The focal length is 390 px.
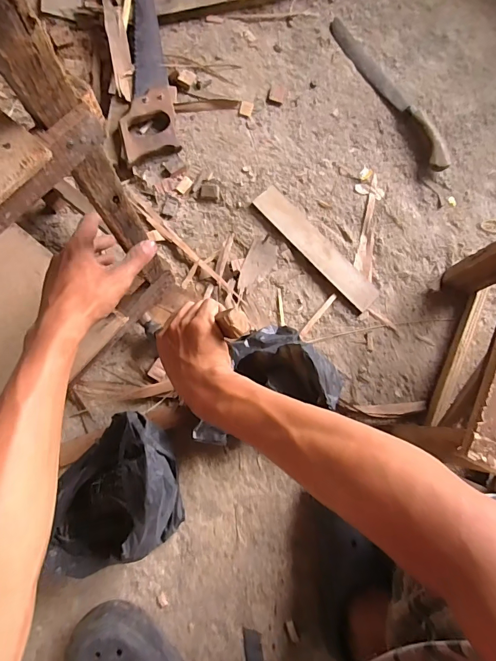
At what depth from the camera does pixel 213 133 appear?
0.69 metres

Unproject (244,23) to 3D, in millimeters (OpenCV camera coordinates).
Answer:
(-7, -580, 736)

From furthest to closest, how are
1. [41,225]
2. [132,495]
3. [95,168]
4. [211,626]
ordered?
[41,225], [211,626], [132,495], [95,168]

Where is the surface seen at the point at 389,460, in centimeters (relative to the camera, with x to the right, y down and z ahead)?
(9.8, 8.9, 26.8)

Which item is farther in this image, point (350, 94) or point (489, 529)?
point (350, 94)

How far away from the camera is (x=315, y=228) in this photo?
0.67 metres

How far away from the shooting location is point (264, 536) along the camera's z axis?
567mm

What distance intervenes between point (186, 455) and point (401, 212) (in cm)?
55.3

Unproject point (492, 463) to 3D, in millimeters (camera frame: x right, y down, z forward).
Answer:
(255, 139, 407)

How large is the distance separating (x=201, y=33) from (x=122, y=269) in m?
0.58

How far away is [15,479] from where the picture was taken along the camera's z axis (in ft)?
0.89

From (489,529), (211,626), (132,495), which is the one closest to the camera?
(489,529)

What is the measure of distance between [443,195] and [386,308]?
9.59 inches

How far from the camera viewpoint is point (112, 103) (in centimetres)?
65.7

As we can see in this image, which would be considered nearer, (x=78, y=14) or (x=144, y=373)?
(x=144, y=373)

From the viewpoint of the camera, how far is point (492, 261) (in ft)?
1.86

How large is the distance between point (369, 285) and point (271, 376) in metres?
0.25

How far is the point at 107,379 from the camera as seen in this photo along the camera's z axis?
586 millimetres

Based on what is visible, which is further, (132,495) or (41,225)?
(41,225)

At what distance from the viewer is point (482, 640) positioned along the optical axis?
0.21m

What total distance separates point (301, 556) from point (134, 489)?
26.3 centimetres

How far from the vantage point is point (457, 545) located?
0.23 metres

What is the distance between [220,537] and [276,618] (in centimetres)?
13.4
